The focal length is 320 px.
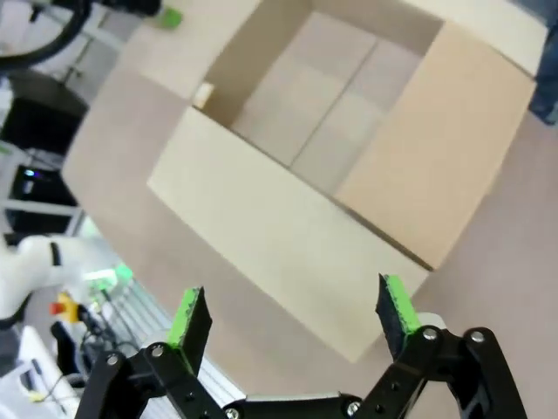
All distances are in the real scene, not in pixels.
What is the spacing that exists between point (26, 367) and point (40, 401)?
0.394ft

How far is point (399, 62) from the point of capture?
0.39 metres

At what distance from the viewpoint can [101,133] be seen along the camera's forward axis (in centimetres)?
58.9

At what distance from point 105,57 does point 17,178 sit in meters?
1.04

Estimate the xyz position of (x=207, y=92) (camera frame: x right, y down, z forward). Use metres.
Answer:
(-0.092, -0.159, 0.376)

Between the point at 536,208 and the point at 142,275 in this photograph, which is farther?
the point at 142,275

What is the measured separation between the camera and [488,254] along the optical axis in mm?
345

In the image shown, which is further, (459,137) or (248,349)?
(248,349)

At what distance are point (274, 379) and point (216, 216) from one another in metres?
0.26

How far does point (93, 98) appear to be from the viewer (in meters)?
1.79

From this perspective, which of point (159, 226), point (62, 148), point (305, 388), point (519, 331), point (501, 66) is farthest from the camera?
point (62, 148)

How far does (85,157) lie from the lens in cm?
60.3

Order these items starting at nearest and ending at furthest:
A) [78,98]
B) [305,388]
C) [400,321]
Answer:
[400,321]
[305,388]
[78,98]

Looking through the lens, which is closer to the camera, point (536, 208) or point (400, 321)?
point (400, 321)

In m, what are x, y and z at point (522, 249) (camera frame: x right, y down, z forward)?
(0.319, 0.042, 0.328)

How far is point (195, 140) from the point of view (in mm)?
375

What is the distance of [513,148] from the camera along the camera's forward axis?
0.34 m

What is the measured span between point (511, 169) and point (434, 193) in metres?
0.18

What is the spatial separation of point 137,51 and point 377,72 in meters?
0.34

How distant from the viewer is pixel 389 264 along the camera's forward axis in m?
0.29

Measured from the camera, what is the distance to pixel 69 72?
1.94 m

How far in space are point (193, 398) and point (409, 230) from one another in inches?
10.08

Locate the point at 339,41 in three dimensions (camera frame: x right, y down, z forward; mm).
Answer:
(91, -266, 426)
